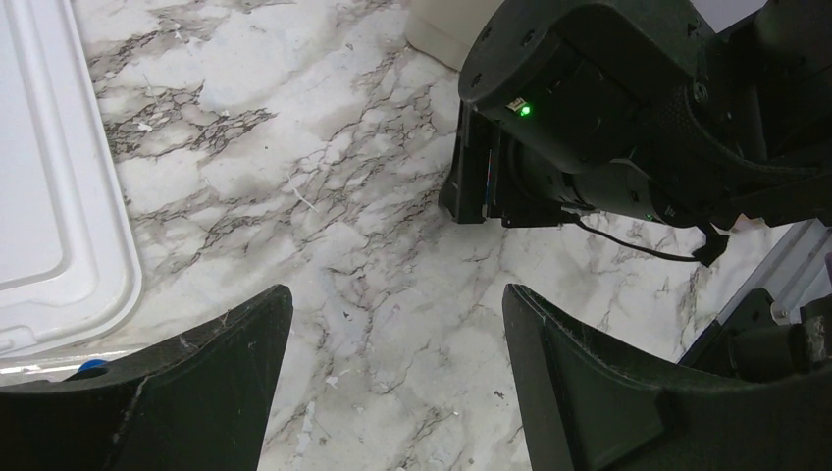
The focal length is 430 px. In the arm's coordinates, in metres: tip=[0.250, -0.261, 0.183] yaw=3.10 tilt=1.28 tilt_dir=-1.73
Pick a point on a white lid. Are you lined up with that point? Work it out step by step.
White lid: pixel (71, 274)
Where the gripper would land if lowered straight down: (322, 353)
Error right in the image ≈ -0.152 m
Error up in the image ≈ 0.036 m
Image right, in the arm's axes = (cos(yaw), sin(yaw)) = (cos(3.10), sin(3.10)) = (-0.999, 0.042)
Image up, in the arm's axes = (-sin(yaw), cos(yaw)) = (-0.042, -0.999)
Move = error right × image right + error up × image up = -0.152 × (-0.999, 0.042) + 0.036 × (-0.042, -0.999) = (0.150, -0.042) m
New position = tip + move = (0.250, -0.261) + (0.150, -0.042) = (0.400, -0.303) m
Distance to move = √(0.150² + (-0.042)²) = 0.156 m
Lined up (within 0.02 m)? 0.156 ≥ 0.02, so no
